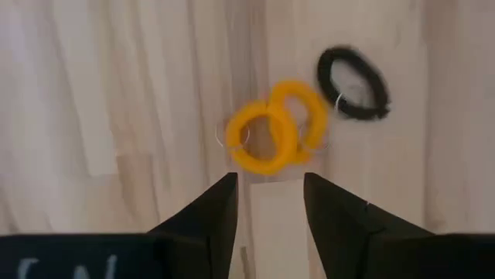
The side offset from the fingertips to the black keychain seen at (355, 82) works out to 66 mm to the right.
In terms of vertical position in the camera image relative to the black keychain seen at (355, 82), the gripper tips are further down.
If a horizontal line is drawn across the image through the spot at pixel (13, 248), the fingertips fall above it.
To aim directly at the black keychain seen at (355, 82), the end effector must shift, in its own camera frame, up.
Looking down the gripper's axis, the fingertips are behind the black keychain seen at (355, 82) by 87 mm.
